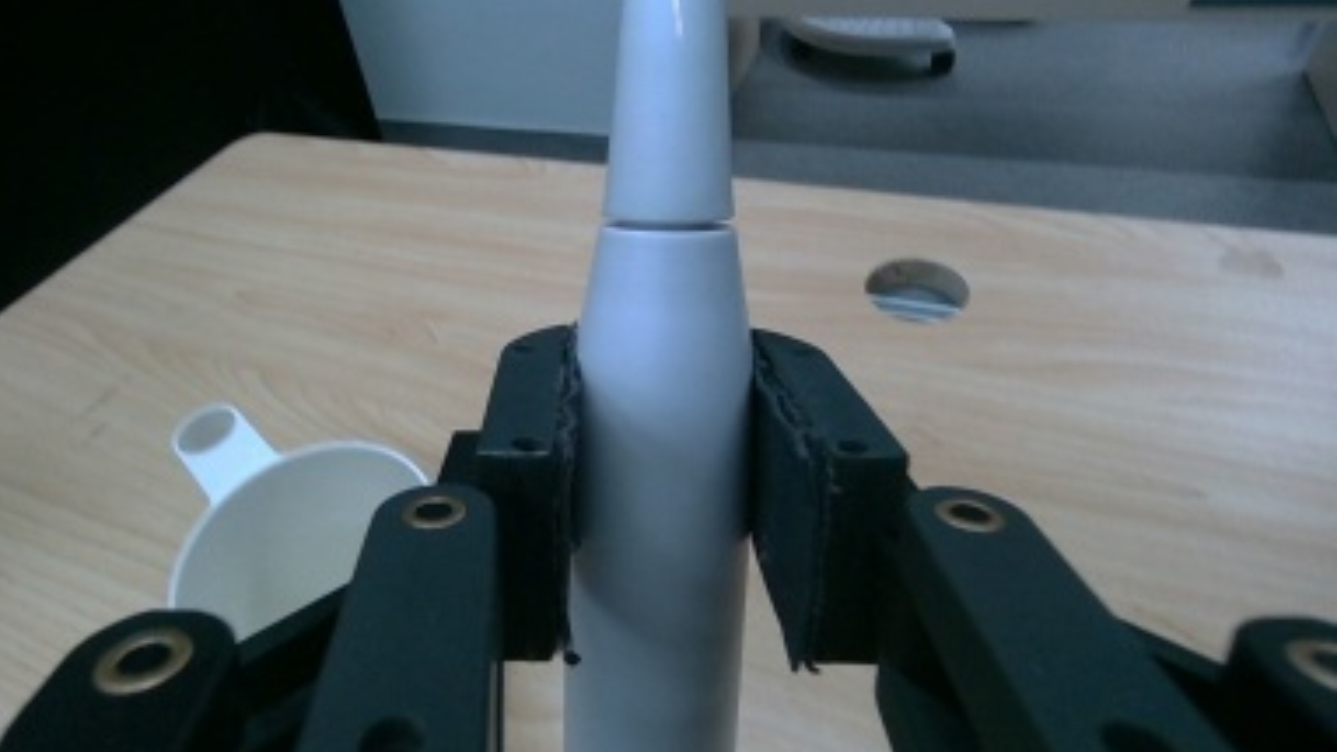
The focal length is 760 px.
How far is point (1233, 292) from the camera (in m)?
0.354
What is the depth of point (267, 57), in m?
1.330
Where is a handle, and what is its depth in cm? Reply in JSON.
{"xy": [659, 410], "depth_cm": 9.0}
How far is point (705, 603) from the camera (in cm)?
9.5
